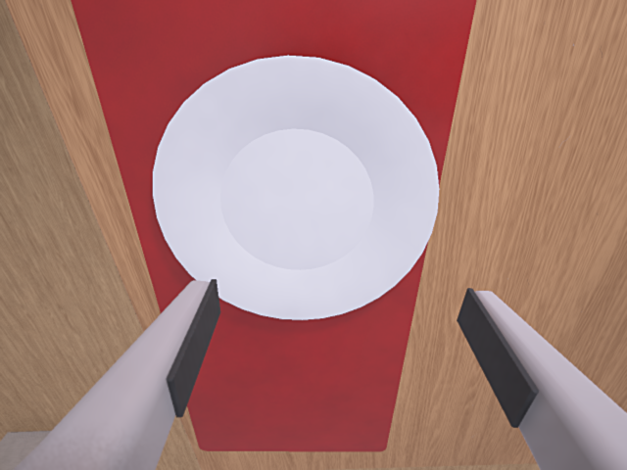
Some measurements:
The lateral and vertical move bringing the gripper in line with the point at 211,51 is 2.8 in left and 2.5 in up.
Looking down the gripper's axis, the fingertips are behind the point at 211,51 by 6.1 in.
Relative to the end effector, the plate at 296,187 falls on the left.
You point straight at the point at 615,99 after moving 7.4 in right and 1.4 in up.
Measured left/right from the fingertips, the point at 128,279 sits 6.6 in left.
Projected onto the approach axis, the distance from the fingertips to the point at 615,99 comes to 6.2 in.
